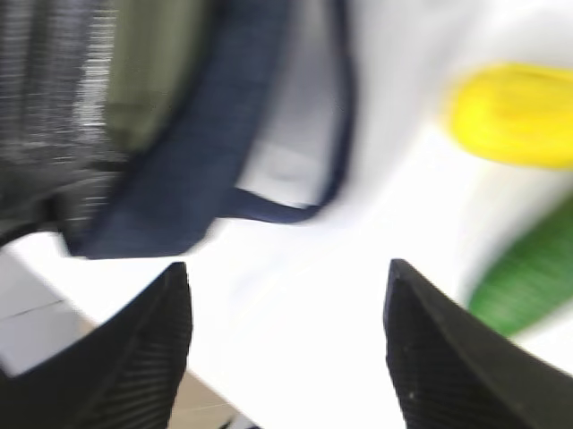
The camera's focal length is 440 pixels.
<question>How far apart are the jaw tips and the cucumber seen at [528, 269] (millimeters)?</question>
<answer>154 millimeters.</answer>
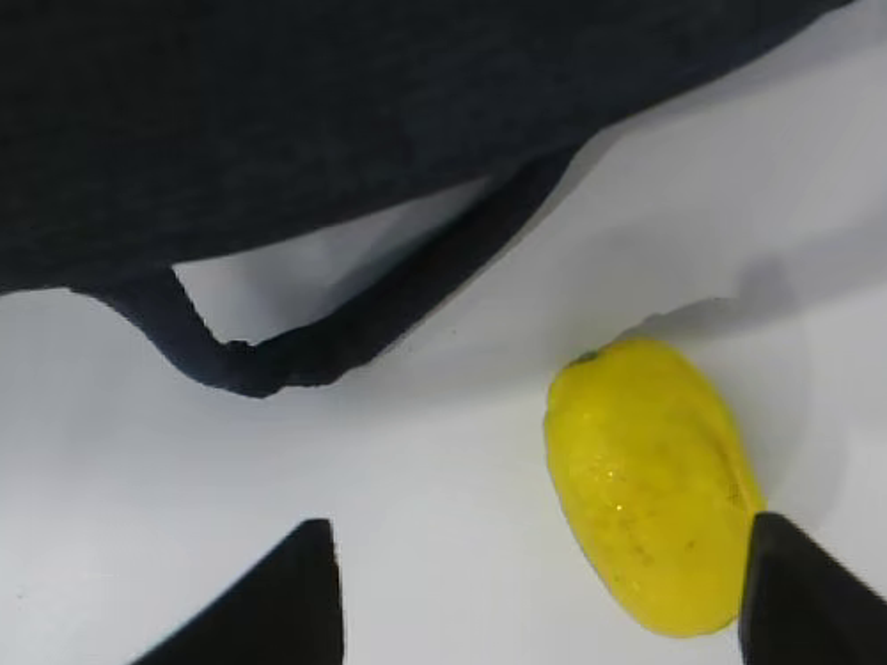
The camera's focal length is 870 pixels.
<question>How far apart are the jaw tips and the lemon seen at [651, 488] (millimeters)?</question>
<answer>73 millimeters.</answer>
